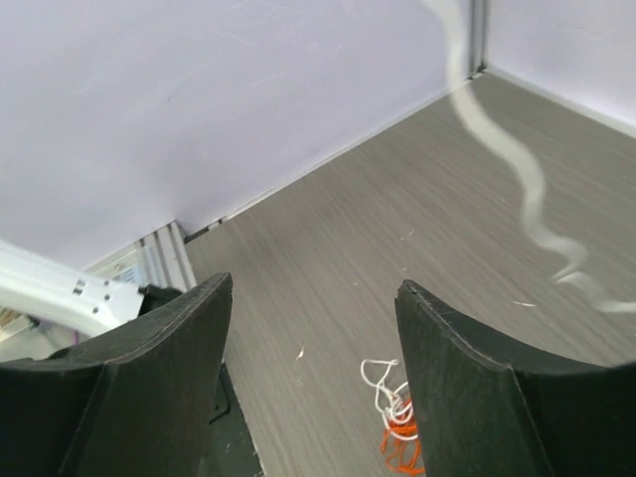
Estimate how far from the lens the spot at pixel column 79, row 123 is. 58.4 centimeters
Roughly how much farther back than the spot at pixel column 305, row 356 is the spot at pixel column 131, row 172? 14.8 centimeters
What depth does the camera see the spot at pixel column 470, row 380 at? 7.7 centimeters
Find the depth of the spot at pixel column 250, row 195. 80.2 centimeters
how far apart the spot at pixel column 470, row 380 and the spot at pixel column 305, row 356 46.1 centimeters
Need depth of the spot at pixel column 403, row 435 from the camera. 42.6 centimeters
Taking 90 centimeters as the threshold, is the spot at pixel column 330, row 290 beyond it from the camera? No
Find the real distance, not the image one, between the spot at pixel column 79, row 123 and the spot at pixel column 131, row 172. 11.0 centimeters
